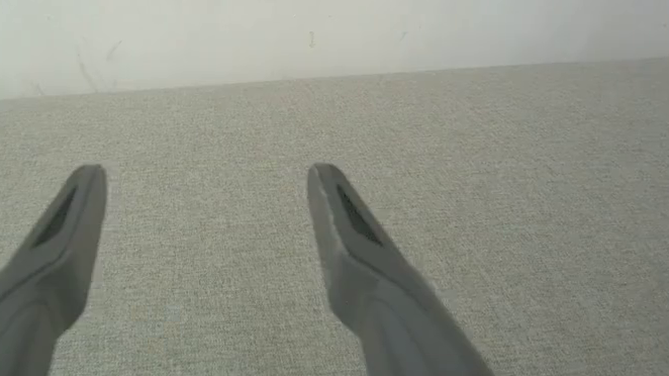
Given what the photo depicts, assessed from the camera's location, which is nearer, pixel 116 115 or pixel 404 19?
pixel 116 115

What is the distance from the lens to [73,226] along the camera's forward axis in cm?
7.8

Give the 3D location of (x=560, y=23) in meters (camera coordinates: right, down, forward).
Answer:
(0.270, -0.199, 0.643)

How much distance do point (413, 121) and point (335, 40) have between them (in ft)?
0.726

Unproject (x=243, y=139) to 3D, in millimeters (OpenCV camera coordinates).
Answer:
(-68, -34, 368)

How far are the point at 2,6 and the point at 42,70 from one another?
0.085 meters

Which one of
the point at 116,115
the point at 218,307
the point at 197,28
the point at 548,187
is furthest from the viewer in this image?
the point at 197,28

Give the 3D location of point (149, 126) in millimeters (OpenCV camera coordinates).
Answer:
(-147, -46, 378)

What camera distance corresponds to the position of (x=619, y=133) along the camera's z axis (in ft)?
1.353

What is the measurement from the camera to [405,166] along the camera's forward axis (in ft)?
1.156

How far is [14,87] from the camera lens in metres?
0.514

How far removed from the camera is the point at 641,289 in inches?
11.49

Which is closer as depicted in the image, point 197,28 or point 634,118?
point 634,118

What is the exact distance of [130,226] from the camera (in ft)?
0.938

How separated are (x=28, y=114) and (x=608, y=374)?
423 mm

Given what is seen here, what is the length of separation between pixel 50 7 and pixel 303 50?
29.0cm

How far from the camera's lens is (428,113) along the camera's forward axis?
1.373 feet

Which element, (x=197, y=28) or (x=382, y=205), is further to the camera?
(x=197, y=28)

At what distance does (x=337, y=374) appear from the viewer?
235mm

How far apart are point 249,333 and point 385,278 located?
0.592ft

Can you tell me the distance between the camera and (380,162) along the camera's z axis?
1.162 ft

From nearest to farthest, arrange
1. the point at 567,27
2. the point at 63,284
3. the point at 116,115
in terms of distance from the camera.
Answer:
the point at 63,284, the point at 116,115, the point at 567,27

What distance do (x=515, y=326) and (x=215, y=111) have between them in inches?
10.20
